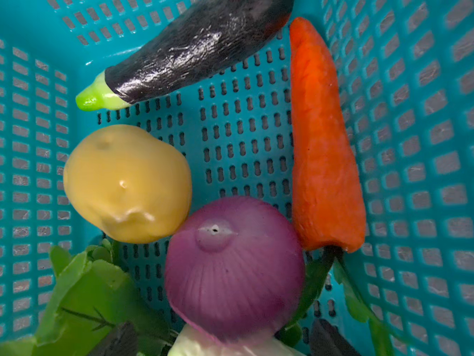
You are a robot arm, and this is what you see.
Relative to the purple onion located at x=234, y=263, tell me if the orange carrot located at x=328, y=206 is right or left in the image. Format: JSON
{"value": "right"}
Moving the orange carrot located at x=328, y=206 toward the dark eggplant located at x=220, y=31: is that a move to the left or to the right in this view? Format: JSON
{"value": "left"}
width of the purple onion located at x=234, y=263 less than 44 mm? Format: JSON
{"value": false}
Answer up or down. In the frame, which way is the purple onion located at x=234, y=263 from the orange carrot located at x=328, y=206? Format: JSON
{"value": "down"}
